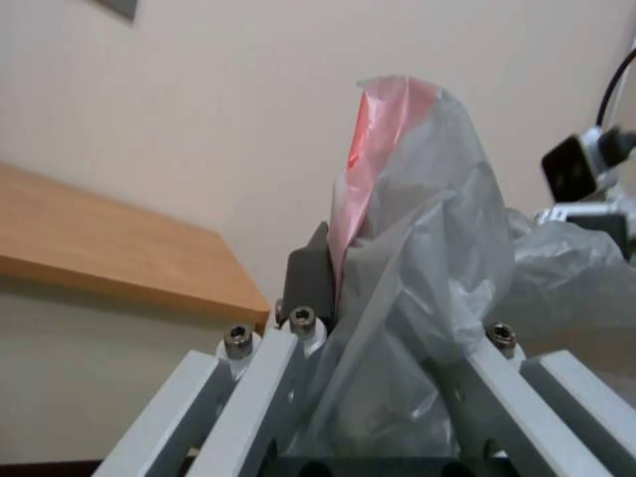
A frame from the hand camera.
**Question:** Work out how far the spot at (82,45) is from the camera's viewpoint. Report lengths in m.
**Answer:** 0.513m.

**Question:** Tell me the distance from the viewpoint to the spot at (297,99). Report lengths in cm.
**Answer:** 70.8cm.

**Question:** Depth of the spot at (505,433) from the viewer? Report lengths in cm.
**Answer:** 7.3cm.

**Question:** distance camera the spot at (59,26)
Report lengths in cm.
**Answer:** 49.7cm.

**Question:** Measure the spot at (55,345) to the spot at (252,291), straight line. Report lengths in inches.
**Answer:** 7.9in.

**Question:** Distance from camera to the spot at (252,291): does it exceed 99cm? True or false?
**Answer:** False.

